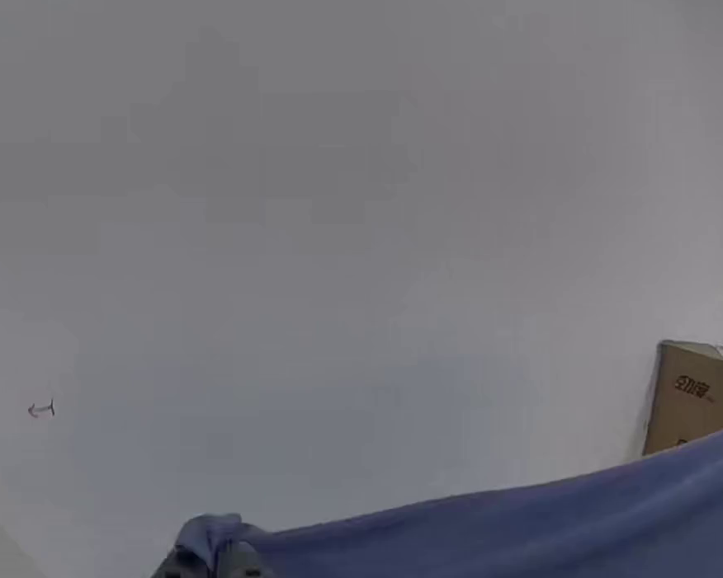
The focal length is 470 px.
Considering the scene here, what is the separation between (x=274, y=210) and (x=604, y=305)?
0.675 meters

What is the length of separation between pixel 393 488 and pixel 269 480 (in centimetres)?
22.4

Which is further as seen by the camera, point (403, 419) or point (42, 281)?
point (403, 419)

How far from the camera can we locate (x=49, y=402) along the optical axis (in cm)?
60.9

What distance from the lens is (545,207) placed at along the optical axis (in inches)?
33.45

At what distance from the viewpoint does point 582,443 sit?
2.999ft

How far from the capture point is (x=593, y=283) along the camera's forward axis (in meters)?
0.893

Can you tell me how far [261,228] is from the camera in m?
0.701

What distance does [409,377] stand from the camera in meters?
0.784

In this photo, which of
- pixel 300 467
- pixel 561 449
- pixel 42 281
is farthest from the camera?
pixel 561 449

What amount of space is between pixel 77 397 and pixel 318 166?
0.530 meters

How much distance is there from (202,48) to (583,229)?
74.5 cm

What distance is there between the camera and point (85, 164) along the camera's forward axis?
0.617m

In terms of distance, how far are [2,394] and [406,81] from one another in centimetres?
85.4

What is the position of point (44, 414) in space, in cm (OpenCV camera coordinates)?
(-49.7, 19.6, 60.7)

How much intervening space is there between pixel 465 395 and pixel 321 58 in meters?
0.608

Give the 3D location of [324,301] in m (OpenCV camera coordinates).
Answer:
(-0.057, 0.019, 0.735)

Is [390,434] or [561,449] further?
[561,449]

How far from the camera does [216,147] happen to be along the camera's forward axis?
0.676 m

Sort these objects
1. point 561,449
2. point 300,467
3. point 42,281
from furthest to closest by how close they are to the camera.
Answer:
point 561,449, point 300,467, point 42,281

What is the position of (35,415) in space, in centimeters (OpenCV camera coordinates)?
(-51.4, 19.9, 60.2)

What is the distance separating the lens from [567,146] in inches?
33.93

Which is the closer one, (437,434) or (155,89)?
(155,89)
